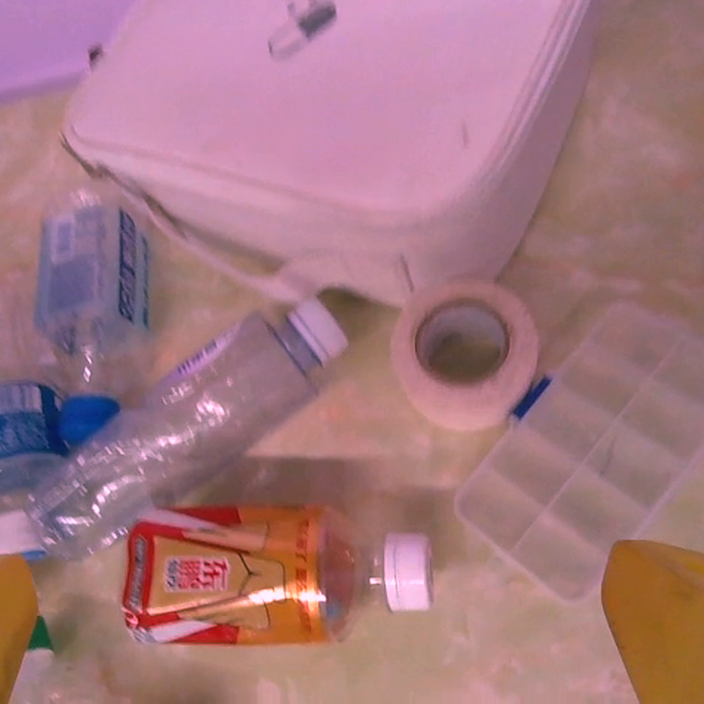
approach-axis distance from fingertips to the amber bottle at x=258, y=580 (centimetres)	10.1
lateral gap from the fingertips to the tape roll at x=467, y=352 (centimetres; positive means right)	8.0
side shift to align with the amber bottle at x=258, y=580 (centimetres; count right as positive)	-2.1
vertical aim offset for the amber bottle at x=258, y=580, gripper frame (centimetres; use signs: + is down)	10.7
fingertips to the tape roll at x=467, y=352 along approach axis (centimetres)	19.5
